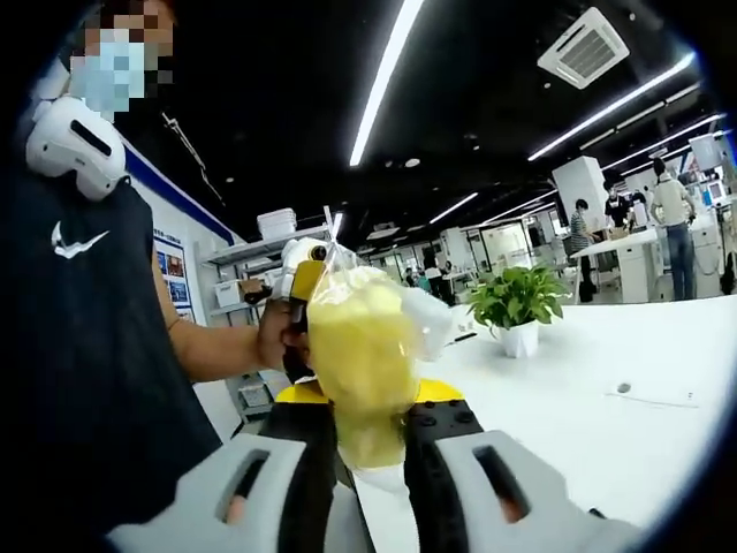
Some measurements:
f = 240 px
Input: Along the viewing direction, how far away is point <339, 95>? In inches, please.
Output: The depth is 67.7 inches.
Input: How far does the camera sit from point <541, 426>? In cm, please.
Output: 34.0 centimetres, roughly.
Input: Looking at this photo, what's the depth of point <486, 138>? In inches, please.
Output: It's 111.8 inches away.
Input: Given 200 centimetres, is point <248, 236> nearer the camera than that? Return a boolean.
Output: false
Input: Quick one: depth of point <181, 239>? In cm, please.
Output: Roughly 186.2 centimetres.
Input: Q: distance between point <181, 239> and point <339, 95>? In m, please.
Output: Around 2.035 metres.
